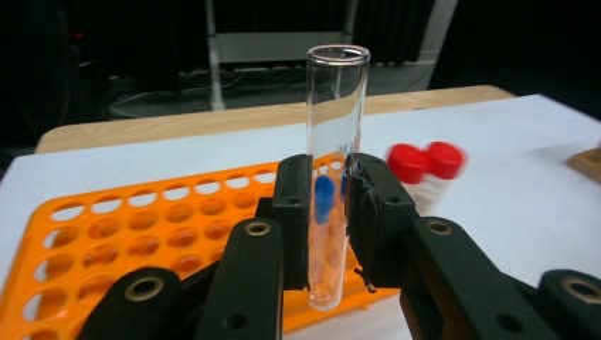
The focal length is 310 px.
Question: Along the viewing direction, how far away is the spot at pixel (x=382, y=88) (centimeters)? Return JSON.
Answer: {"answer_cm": 211.8}

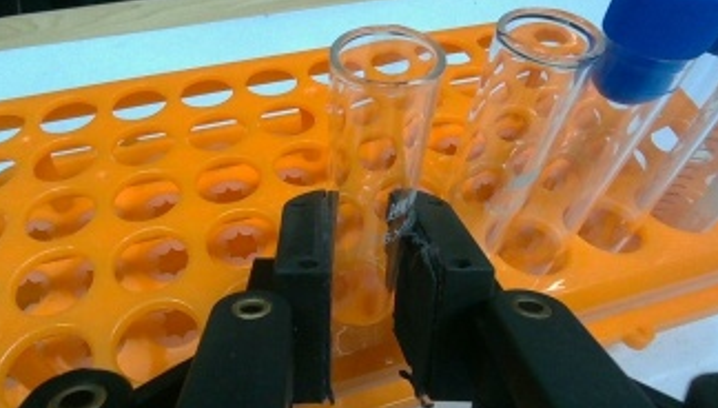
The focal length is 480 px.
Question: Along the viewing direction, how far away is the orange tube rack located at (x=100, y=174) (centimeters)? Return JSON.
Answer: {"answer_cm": 13.3}

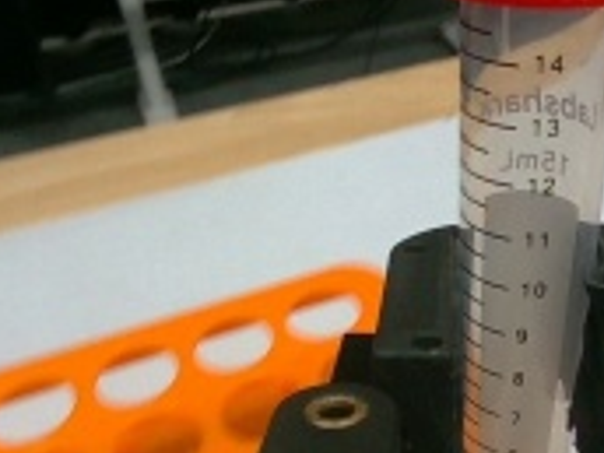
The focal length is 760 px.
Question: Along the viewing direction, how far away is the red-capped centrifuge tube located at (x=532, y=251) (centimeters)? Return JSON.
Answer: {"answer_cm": 7.1}

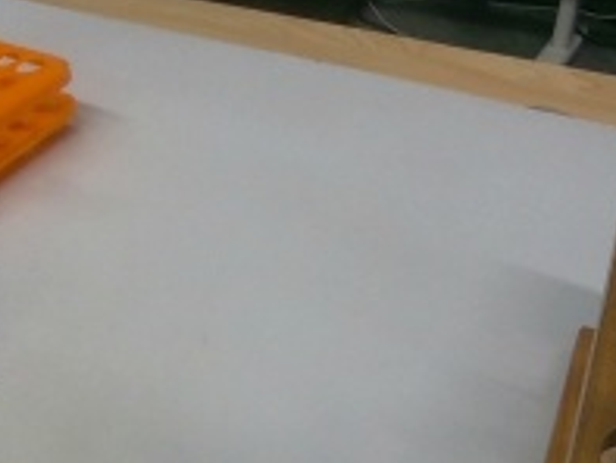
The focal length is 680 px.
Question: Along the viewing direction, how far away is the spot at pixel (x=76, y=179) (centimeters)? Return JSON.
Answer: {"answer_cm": 38.3}

